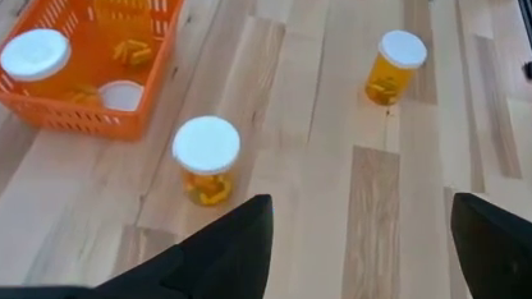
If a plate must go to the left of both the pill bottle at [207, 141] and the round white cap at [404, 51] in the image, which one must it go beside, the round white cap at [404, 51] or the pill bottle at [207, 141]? the pill bottle
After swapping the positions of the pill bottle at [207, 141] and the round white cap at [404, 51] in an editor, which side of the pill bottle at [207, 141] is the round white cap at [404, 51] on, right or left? left
